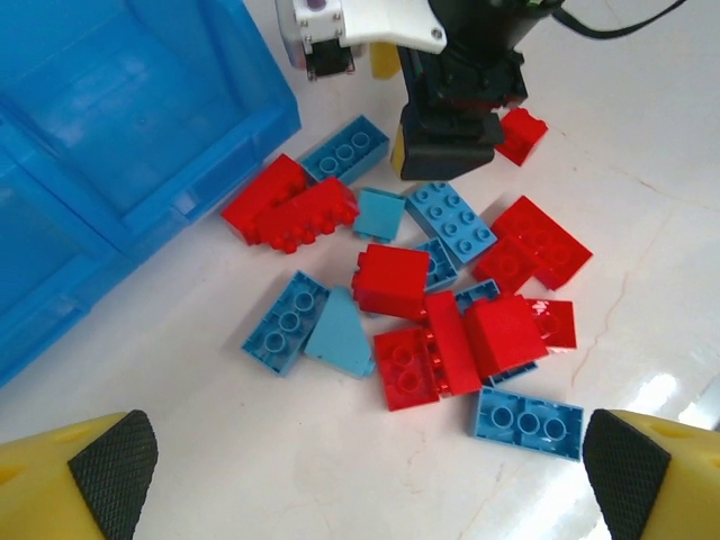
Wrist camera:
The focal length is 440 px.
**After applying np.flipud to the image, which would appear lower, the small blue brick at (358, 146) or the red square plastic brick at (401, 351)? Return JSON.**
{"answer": "the small blue brick"}

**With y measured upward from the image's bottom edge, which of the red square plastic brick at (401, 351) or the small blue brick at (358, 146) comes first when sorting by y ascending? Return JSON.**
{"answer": "the red square plastic brick"}

